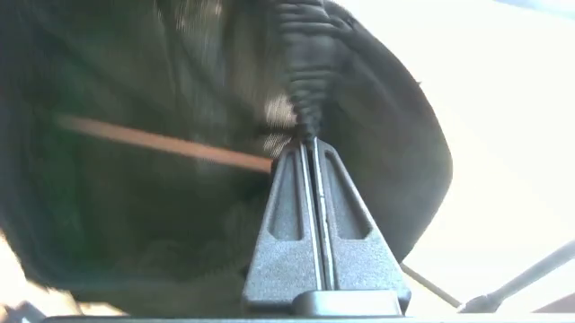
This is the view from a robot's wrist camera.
[request] 400mm — is the spot at pixel (514, 87) closer than that to the camera?
[reply] no
[request] please estimate depth for the spot at pixel (486, 193)
I need it in millimetres. Number only.
[reply] 985
[request] Which one's nearer, the spot at pixel (511, 212) or the spot at pixel (483, 40)?
[reply] spot at pixel (483, 40)
[request] Of the spot at pixel (508, 42) and the spot at pixel (479, 97), which is a longer way from the camera?
[reply] spot at pixel (479, 97)
[request] depth from camera for the spot at pixel (556, 178)
I need it in millimetres. Number only.
[reply] 823
